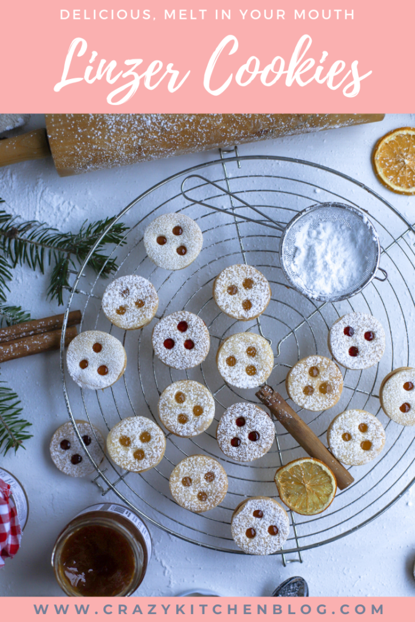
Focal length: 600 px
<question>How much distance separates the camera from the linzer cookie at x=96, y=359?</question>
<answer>444 mm</answer>
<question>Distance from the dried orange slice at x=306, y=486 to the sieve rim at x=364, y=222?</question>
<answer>199 mm</answer>
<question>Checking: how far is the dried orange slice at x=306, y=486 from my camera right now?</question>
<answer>441 mm</answer>
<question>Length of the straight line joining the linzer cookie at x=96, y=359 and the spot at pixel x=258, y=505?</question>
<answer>161 mm</answer>
